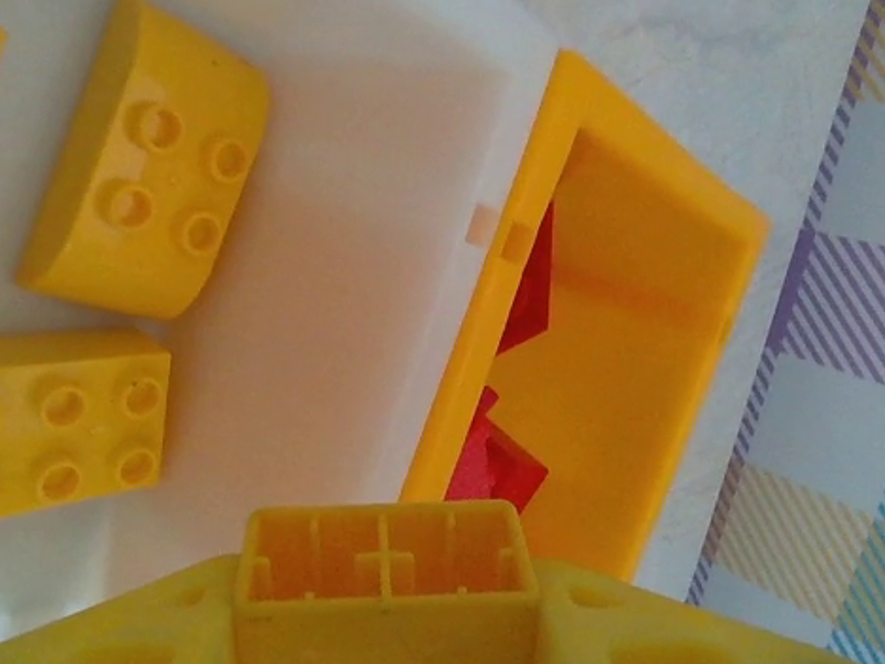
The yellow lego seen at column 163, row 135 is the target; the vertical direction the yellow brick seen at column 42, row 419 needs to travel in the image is up.
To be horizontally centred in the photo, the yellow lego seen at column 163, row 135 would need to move right.
